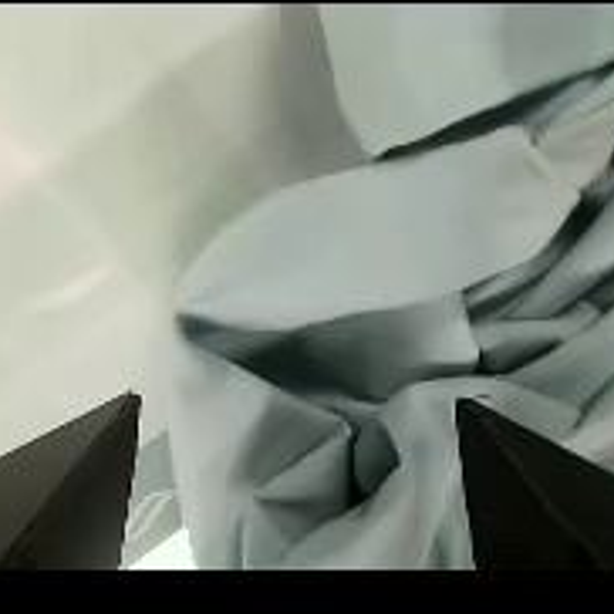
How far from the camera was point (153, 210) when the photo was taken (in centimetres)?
20.9

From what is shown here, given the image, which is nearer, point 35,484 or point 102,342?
point 35,484

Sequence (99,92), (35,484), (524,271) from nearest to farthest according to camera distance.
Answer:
(35,484)
(99,92)
(524,271)

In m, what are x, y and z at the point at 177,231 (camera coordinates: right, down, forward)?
(-0.034, -0.020, 0.212)

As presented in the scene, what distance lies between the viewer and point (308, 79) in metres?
0.206

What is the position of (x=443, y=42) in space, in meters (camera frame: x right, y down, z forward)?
(0.035, -0.068, 0.207)

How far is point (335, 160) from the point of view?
0.707 feet

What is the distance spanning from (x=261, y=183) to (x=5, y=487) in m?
0.137

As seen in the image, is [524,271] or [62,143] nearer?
[62,143]

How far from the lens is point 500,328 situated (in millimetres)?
233

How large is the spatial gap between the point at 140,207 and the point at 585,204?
0.127m

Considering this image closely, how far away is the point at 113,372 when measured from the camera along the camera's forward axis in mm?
223

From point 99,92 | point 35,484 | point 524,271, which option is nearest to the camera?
point 35,484

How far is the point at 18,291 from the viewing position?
208 mm

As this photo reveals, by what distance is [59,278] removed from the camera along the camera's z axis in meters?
0.210

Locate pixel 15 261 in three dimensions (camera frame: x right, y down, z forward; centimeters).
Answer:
(-7.4, -1.2, 20.5)

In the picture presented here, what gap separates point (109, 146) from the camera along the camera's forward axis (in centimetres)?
20.0

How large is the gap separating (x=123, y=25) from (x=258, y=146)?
4.4 cm

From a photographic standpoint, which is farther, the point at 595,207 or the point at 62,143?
the point at 595,207

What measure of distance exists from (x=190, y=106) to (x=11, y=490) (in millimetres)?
133

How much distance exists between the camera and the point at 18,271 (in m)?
0.206

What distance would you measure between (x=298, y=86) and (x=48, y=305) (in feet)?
0.282

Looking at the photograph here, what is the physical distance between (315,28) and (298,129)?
0.083ft
